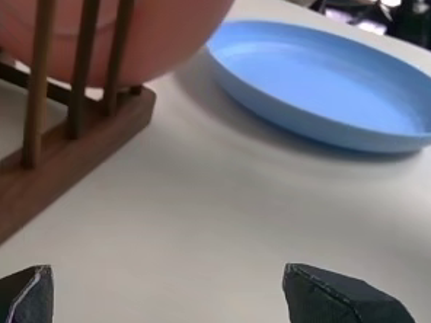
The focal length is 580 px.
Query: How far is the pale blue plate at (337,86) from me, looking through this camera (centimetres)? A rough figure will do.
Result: Roughly 52 cm.
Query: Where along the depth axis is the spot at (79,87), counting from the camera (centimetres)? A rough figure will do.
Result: It's roughly 28 cm from the lens.
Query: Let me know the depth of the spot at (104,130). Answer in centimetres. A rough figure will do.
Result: Maybe 31 cm.
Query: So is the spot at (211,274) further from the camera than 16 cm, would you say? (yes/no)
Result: Yes.
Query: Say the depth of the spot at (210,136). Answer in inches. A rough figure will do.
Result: Somewhere near 15 in.
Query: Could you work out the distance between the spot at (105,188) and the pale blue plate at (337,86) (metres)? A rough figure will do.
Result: About 0.28 m apart.
